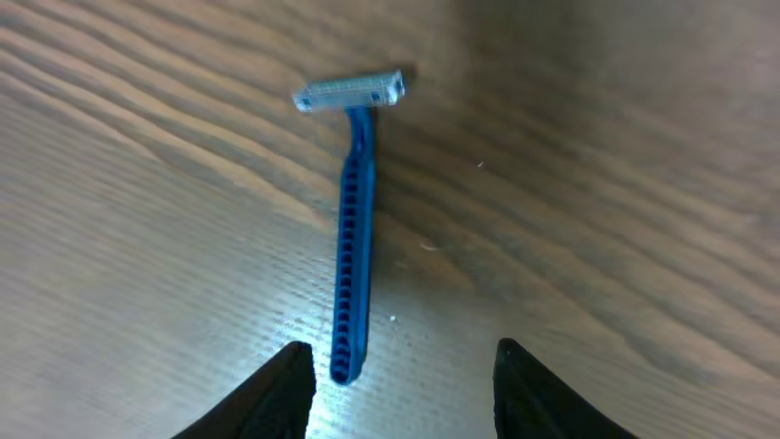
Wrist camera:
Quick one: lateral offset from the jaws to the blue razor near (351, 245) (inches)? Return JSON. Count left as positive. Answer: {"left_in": 0.6}
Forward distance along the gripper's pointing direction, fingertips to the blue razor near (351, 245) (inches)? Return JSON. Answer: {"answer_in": 2.4}
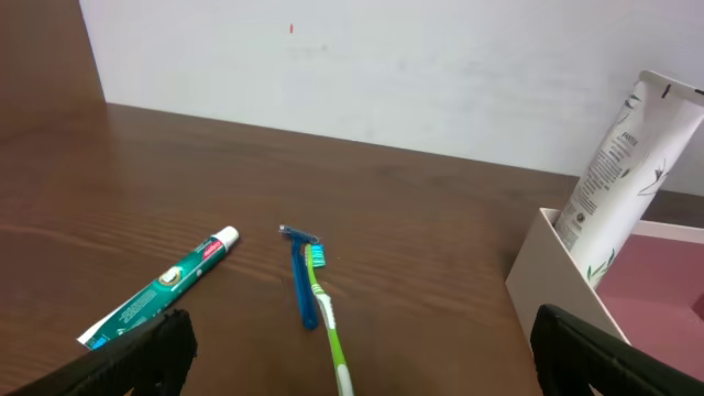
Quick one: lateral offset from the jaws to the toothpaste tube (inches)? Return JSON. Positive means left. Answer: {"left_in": 6.0}
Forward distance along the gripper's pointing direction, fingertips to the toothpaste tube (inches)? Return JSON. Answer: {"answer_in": 6.1}
